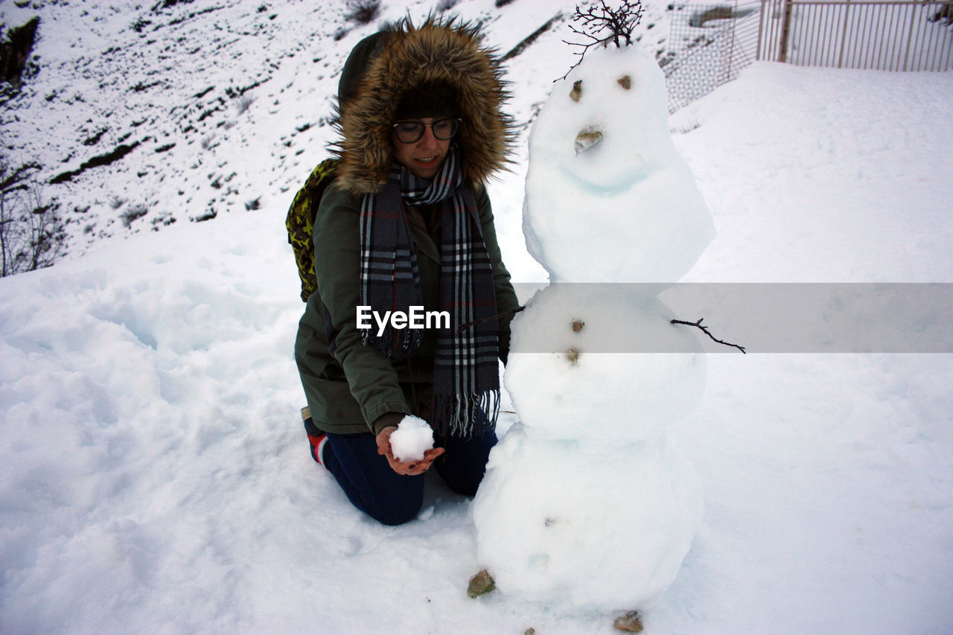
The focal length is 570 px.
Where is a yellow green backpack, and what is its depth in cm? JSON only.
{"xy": [306, 223], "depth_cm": 141.8}
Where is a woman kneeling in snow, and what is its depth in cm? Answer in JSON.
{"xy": [409, 268], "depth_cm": 129.0}
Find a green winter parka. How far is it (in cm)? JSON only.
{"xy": [360, 172], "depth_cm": 127.4}
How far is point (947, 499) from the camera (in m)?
1.370
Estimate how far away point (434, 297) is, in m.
1.414
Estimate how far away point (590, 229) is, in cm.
100.6
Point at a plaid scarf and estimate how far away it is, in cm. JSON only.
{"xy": [458, 292], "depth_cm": 135.4}
